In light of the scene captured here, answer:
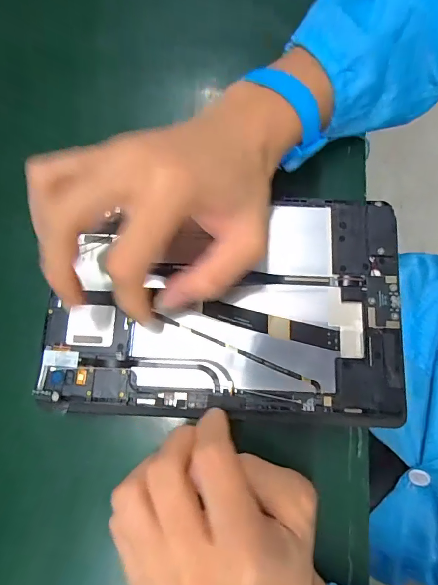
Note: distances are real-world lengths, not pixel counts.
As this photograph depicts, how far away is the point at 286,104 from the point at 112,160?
0.122m

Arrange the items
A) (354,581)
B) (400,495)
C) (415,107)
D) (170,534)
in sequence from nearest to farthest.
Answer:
(170,534) < (354,581) < (415,107) < (400,495)

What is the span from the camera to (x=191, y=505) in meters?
0.181

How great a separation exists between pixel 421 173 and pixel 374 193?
14.3cm

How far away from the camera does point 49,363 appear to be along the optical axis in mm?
257

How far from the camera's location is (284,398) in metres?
0.252

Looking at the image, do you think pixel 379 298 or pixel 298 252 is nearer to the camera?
pixel 379 298

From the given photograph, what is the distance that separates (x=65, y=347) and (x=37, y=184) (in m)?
0.116

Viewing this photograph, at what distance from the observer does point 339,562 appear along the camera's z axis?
253mm

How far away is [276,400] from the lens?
0.824ft

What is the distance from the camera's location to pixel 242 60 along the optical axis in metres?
0.768

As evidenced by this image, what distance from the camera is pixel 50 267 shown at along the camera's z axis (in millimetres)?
194

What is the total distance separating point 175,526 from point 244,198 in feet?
0.551

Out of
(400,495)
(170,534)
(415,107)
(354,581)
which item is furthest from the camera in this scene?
(400,495)

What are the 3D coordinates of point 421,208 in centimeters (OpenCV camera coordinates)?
(65.7, -27.4, 125.5)

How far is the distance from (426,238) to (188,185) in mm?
1312

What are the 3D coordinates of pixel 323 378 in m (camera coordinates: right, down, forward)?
(0.069, 0.057, 0.256)

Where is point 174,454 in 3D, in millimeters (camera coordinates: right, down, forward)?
(-22, 82, 195)

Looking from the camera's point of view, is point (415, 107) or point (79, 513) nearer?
point (415, 107)

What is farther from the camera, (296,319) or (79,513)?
(79,513)

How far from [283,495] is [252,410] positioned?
0.205ft

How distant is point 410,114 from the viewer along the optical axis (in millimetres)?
308

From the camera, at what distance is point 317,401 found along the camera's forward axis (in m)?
0.251
